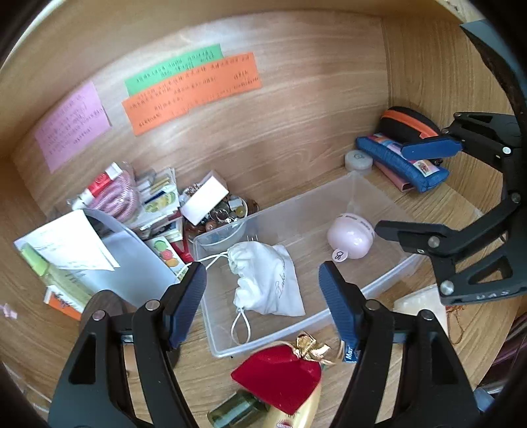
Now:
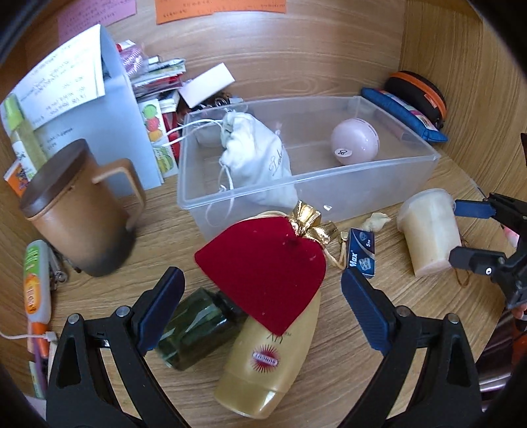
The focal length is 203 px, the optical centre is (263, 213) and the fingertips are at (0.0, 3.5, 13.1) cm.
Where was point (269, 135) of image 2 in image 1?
[271, 263]
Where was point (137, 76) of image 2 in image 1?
[136, 212]
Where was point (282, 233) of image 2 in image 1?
[288, 359]
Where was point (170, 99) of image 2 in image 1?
[174, 229]
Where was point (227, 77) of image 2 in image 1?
[221, 191]
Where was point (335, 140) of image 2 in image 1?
[332, 241]
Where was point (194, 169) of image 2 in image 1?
[215, 311]
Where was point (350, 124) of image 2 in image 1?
[343, 226]
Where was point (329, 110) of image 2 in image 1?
[324, 199]
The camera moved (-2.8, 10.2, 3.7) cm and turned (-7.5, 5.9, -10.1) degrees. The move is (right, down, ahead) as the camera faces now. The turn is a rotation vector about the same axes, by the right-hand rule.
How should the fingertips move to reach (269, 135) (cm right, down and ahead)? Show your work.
Match in image 1: (271, 263)
Lens distortion: small
Corrected for the turn = (271, 263) rotated by (7.5, -5.9, 10.1) degrees = (244, 235)
Shift in y = 235 - 135 = 100 px
Pixels from centre = 235 - 213 = 22 px
Depth = (focal length · move down - pixels from centre · move ahead) / shift = (203 · 10.2 - 22 · 3.7) / 100 = (2070.6 - 81.4) / 100 = 1989.2 / 100 = 19.9 cm
Right of the camera ≈ 0.6 cm
Down from the camera ≈ -8.1 cm
From the fingertips = (right, down, depth) - fingertips = (0.6, -8.1, 19.9) - (0.0, 3.5, 13.1) = (0.6, -11.6, 6.8) cm
Between the fingers? no
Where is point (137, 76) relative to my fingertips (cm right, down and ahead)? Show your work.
Match in image 1: (136, 212)
Lens distortion: too large to triangulate
Depth ≈ 16.0 cm
Right of the camera ≈ -14.6 cm
Down from the camera ≈ -15.8 cm
From the fingertips = (right, down, depth) - fingertips = (-14.6, -15.8, 16.0) - (0.0, 3.5, 13.1) = (-14.6, -19.3, 2.9) cm
Between the fingers? no
